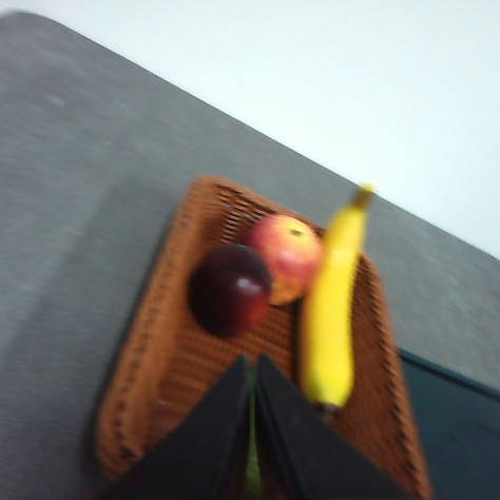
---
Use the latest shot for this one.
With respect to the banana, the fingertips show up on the left side of the frame.
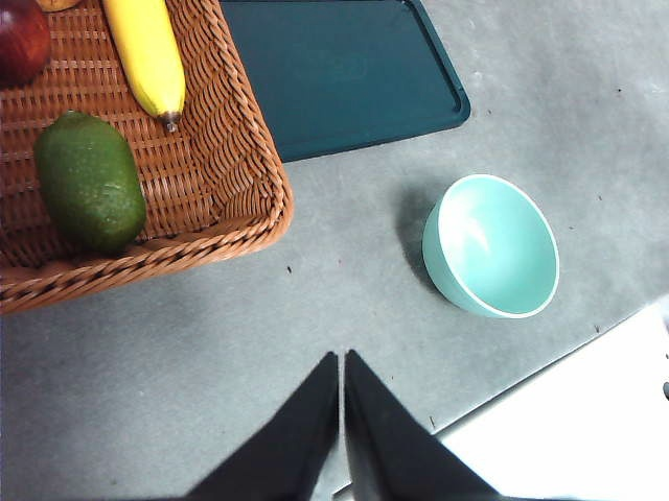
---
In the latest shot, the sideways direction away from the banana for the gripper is right.
